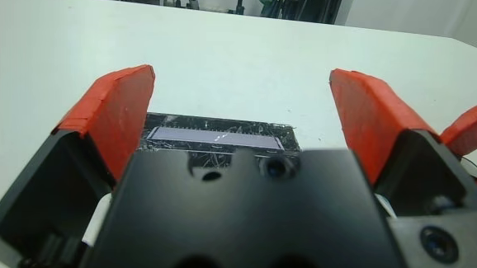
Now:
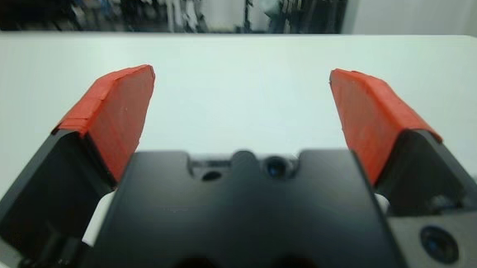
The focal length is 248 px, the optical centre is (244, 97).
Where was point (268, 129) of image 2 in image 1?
[249, 105]
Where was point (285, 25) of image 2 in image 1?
[278, 14]
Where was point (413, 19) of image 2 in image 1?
[403, 21]
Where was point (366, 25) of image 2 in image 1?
[358, 19]
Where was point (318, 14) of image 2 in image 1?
[311, 6]
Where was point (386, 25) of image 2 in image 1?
[377, 25]
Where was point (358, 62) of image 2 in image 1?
[345, 52]
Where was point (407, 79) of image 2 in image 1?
[389, 72]
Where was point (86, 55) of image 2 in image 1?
[67, 18]
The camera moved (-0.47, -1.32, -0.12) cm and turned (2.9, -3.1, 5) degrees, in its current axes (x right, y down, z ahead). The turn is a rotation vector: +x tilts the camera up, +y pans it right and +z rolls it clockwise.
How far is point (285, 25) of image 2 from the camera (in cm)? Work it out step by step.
Match in image 1: (278, 14)
Lens distortion: small
Corrected for the turn = (278, 14) rotated by (-2.9, 3.1, -5) degrees = (284, 24)
Disparity in x = 284 − 285 = -1 px, too small to triangulate
Depth ≈ 240.6 cm
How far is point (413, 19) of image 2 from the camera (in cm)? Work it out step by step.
Match in image 1: (403, 21)
Lens distortion: small
Corrected for the turn = (403, 21) rotated by (-2.9, 3.1, -5) degrees = (413, 18)
Disparity in y = 18 − 19 = -1 px, too small to triangulate
Depth ≈ 233.1 cm
